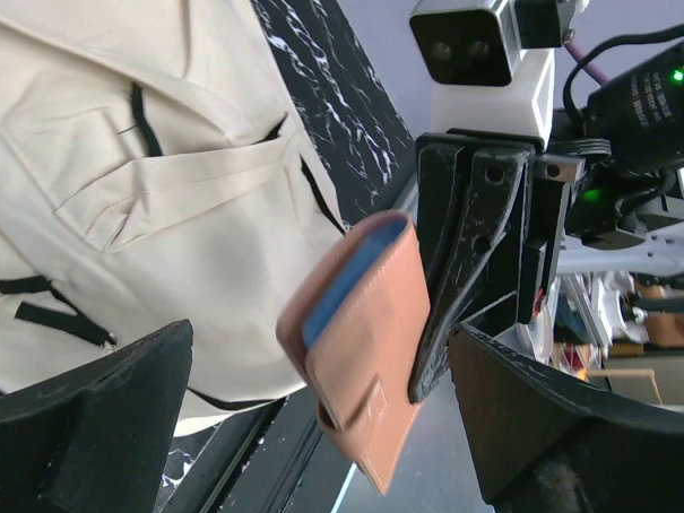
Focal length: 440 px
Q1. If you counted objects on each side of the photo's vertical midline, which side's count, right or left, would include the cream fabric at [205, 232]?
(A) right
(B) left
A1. (B) left

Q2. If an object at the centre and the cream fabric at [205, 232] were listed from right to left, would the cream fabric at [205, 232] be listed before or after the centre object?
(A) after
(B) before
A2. (A) after

